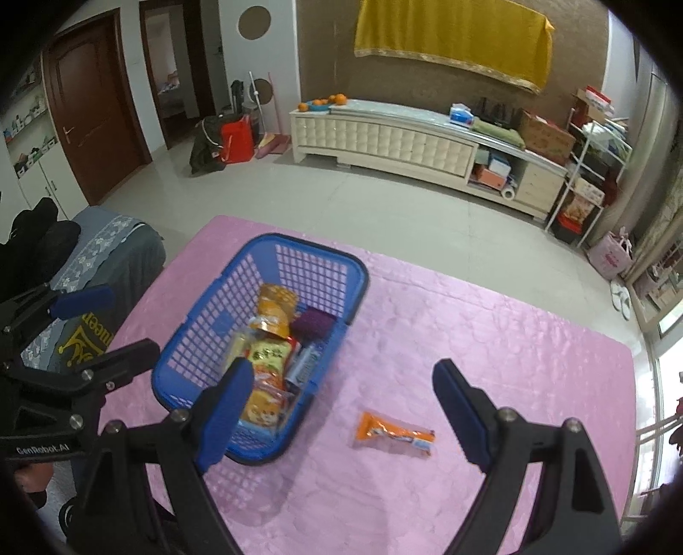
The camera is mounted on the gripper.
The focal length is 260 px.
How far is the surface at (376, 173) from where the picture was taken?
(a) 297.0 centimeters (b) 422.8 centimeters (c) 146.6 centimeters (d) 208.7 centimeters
c
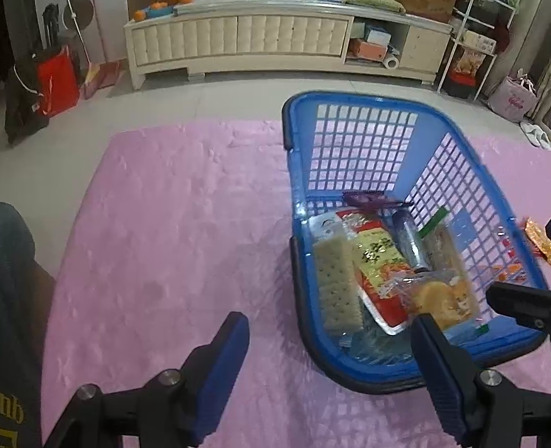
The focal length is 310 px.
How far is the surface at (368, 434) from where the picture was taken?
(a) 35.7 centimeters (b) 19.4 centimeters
b
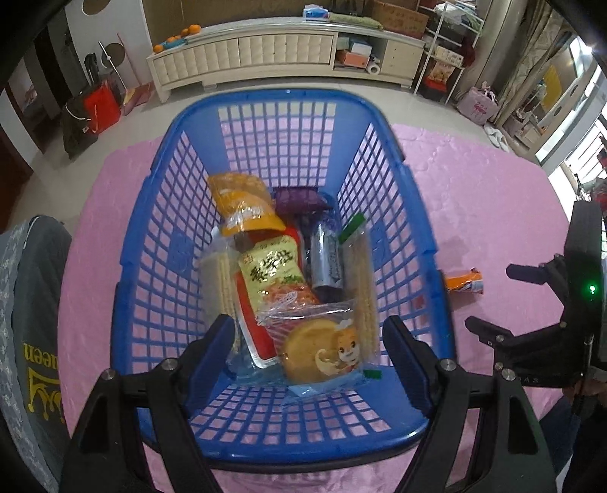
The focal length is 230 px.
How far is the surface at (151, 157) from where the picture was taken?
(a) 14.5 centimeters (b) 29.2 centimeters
b
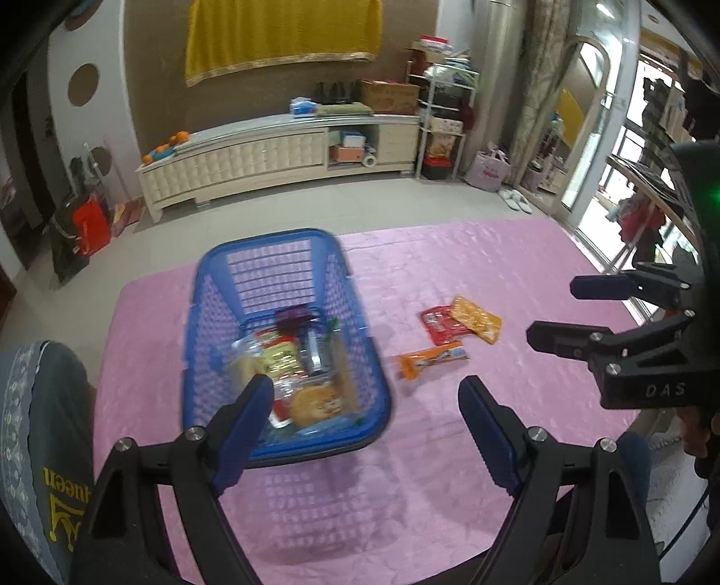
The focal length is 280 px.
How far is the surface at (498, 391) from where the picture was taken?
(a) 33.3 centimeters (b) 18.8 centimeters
a
